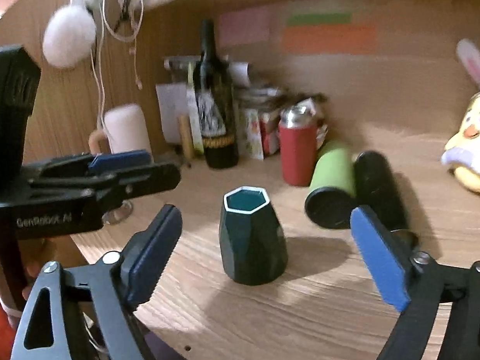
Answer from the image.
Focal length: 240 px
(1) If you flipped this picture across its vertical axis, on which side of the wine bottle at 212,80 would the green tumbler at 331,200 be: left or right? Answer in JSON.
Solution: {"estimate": "left"}
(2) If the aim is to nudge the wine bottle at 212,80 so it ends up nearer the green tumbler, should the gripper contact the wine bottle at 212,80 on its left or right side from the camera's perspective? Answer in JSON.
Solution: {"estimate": "left"}
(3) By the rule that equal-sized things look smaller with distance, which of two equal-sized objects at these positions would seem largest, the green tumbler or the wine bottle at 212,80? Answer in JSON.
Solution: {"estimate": "the green tumbler"}
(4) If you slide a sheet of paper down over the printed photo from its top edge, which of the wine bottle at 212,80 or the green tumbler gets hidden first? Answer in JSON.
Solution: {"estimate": "the wine bottle"}
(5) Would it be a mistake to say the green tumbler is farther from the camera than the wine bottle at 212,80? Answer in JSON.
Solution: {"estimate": "yes"}
